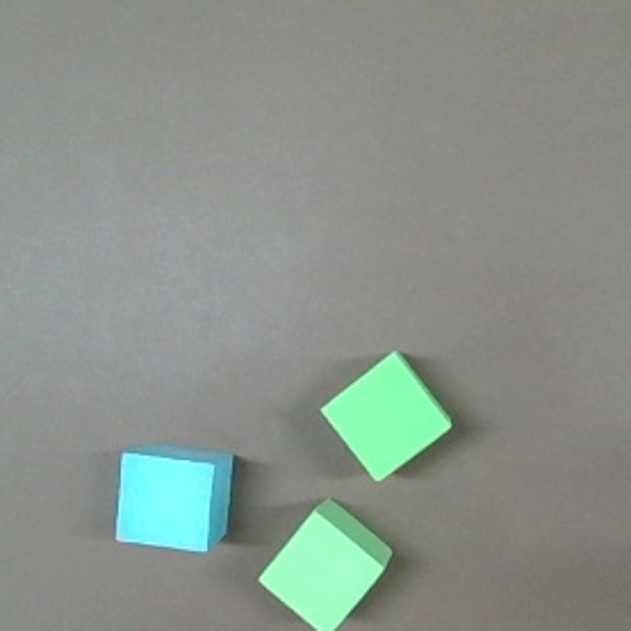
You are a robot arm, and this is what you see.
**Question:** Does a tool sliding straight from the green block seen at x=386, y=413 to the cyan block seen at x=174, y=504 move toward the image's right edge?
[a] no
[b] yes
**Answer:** [a]

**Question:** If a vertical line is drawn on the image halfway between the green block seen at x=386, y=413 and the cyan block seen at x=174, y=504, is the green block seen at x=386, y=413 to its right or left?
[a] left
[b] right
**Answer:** [b]

